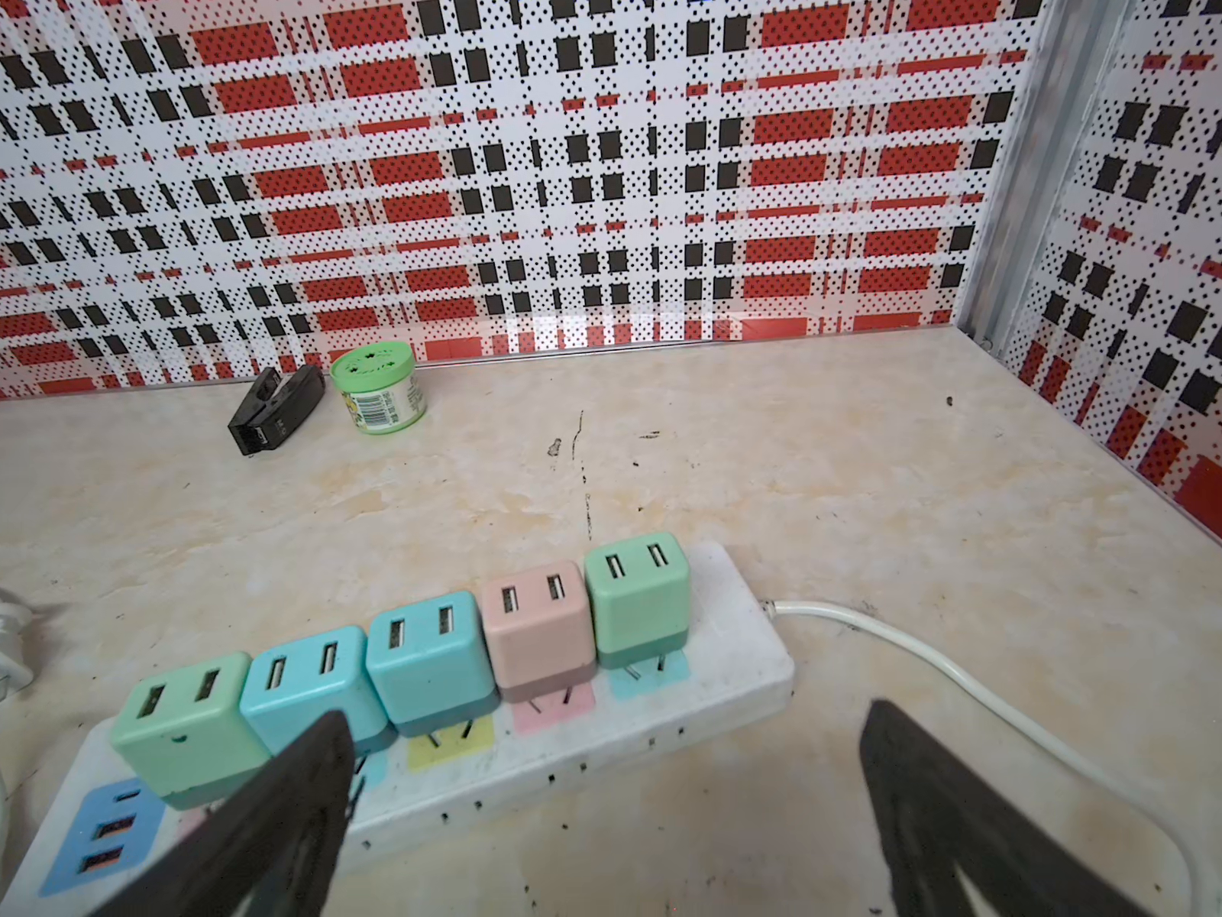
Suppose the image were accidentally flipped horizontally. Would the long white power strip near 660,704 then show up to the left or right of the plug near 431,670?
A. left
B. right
A
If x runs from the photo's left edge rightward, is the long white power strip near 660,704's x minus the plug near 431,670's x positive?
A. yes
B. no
A
